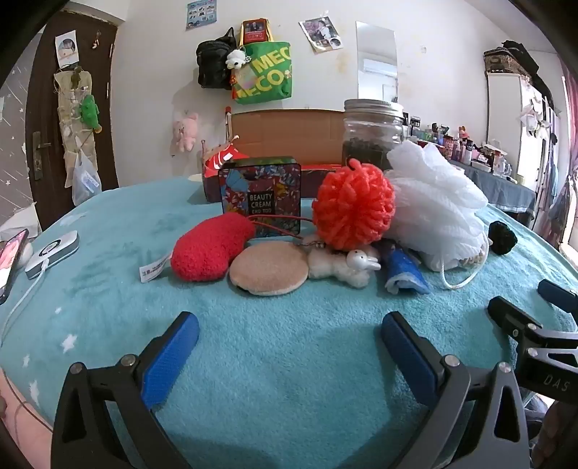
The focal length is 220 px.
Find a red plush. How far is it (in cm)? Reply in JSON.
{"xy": [203, 253], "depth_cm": 13.6}
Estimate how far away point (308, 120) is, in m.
0.455
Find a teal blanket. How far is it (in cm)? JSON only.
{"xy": [289, 381], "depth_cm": 8.5}
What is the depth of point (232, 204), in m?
0.181
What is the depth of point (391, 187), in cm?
12.4
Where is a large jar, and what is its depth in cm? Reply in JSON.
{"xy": [374, 124], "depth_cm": 15.6}
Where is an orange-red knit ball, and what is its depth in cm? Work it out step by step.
Location: (354, 207)
Edge pixels: (330, 172), (375, 240)
Apparent span = sqrt((375 - 330)^2 + (240 - 172)^2) = 82 px
Actual span ≈ 5.1 cm
Distance from the camera = focal length * actual span / apparent span = 220 * 5.1 / 82 = 13.7 cm
